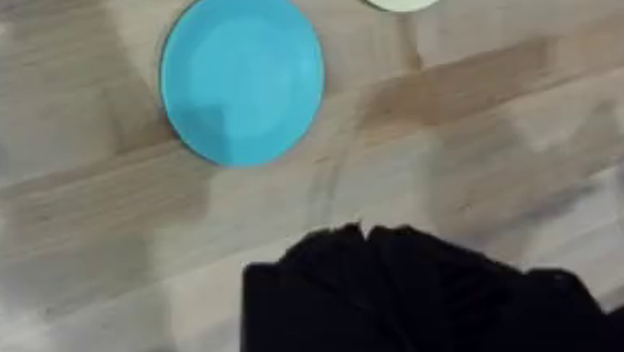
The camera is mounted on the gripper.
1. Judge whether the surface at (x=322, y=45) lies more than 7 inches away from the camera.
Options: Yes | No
Yes
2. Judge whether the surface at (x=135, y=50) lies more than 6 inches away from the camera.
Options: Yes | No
Yes
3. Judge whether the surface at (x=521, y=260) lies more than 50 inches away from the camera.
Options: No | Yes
No
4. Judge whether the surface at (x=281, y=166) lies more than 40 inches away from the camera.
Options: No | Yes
No
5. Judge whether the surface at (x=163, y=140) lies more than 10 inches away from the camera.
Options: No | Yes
Yes
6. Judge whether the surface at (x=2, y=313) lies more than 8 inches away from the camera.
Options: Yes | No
Yes
